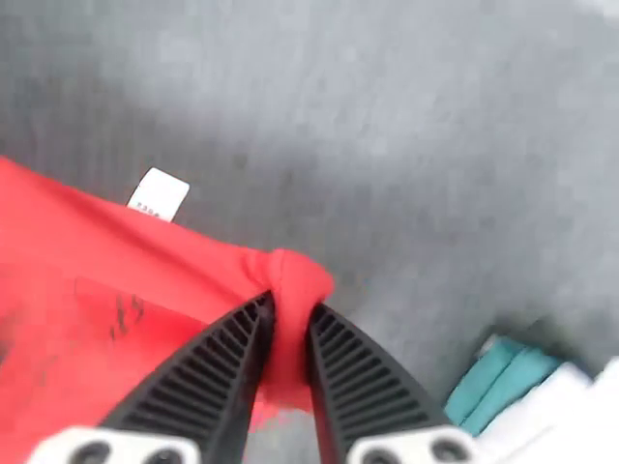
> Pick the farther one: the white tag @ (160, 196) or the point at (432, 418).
Between the white tag @ (160, 196) and the point at (432, 418), the greater distance from the camera belongs to the white tag @ (160, 196).
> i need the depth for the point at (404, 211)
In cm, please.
The point at (404, 211) lies at roughly 29.6cm from the camera.
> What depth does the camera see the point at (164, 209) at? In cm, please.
In camera coordinates, the point at (164, 209) has a depth of 27.0cm.
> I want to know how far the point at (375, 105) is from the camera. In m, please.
In camera coordinates, the point at (375, 105) has a depth of 0.295m.
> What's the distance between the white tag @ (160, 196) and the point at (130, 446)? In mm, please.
Taking depth into account, the white tag @ (160, 196) and the point at (130, 446) are 220mm apart.
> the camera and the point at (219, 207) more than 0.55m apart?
No.
